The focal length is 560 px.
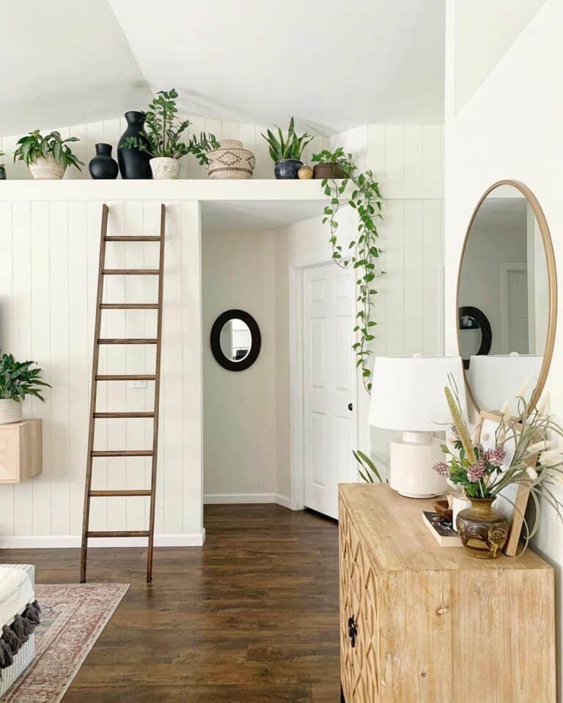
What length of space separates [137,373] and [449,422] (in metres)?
2.61

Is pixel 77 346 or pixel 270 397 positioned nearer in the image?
pixel 77 346

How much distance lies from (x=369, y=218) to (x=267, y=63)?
1.16 meters

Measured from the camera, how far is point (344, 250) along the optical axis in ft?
13.4

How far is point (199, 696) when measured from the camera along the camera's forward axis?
217 cm

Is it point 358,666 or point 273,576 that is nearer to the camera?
point 358,666

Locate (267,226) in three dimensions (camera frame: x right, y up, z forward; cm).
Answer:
(-12, 106, 475)

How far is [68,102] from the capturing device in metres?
3.75

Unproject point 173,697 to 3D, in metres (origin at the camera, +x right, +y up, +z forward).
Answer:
(-0.42, -1.34, 2.17)

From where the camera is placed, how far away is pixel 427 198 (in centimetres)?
389

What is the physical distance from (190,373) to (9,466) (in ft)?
4.13

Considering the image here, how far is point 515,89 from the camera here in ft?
4.91

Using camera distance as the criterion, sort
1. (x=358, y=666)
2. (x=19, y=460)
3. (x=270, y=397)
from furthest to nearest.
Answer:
1. (x=270, y=397)
2. (x=19, y=460)
3. (x=358, y=666)

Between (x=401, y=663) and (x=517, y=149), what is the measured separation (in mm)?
1304

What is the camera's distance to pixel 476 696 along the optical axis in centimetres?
123

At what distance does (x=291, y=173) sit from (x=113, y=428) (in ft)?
7.04

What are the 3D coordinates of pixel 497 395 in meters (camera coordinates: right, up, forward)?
(0.65, -0.13, 1.67)

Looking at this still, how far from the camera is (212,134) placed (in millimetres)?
4184

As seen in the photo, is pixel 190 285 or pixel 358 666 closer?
pixel 358 666

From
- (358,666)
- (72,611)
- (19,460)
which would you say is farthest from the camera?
(19,460)

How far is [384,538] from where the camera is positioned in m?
1.45

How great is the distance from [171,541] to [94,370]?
1.28 metres

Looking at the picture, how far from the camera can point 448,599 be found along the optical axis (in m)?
1.23
